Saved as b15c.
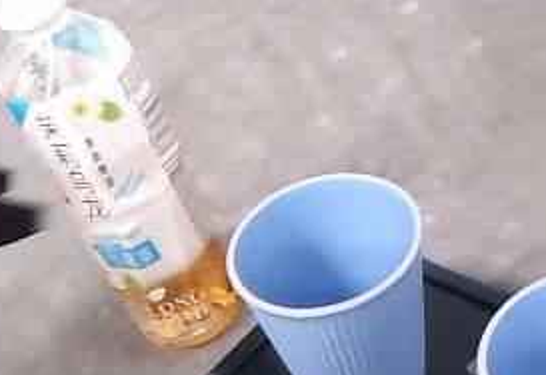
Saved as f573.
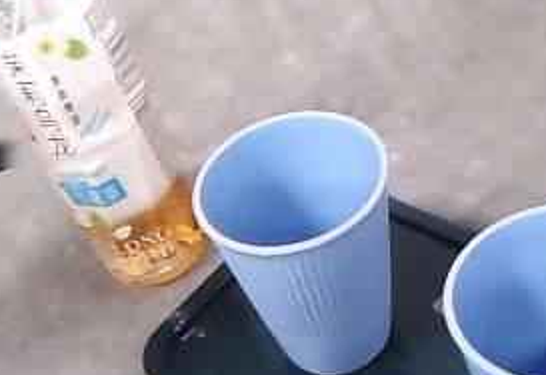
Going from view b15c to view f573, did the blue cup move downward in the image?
No.
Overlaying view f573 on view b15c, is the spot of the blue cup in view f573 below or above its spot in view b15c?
Above.
